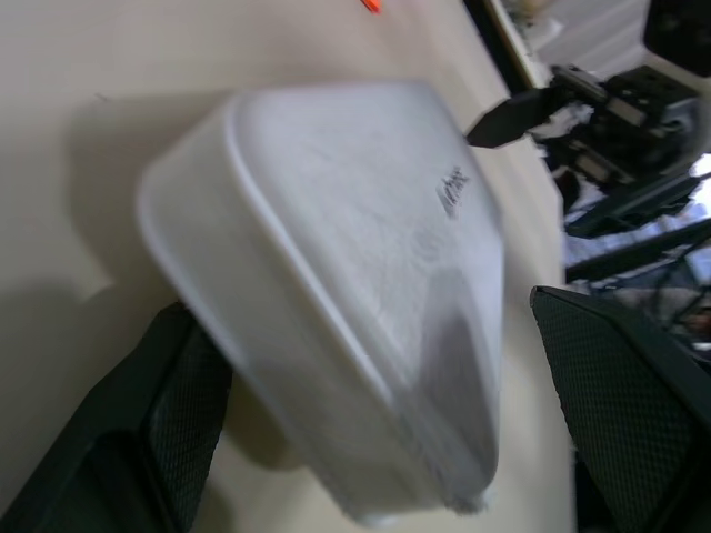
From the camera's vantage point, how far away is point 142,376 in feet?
0.206

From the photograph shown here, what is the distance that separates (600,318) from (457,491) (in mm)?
38

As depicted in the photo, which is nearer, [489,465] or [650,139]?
[489,465]

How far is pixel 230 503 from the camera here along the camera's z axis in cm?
8.3

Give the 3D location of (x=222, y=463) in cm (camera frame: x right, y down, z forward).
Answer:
(-2.6, 3.8, 8.5)

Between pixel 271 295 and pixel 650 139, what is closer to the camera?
pixel 271 295

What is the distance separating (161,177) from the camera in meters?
0.069

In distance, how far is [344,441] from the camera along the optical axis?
74mm

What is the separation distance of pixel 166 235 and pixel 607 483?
8.2 cm

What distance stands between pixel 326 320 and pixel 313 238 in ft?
0.041

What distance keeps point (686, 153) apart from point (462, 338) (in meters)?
0.175

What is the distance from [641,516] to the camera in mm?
63

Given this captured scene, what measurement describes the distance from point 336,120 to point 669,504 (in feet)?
0.279

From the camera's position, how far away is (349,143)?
92 millimetres

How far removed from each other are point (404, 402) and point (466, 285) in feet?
0.155

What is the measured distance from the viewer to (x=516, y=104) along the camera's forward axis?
0.225m

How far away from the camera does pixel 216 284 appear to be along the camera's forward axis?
0.069 metres

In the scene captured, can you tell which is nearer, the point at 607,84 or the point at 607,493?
the point at 607,493

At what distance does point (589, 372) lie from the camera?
7.7cm

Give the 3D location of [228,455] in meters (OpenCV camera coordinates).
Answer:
(-0.025, 0.037, 0.086)

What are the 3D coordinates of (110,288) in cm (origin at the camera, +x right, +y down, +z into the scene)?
(-4.6, 0.4, 8.1)
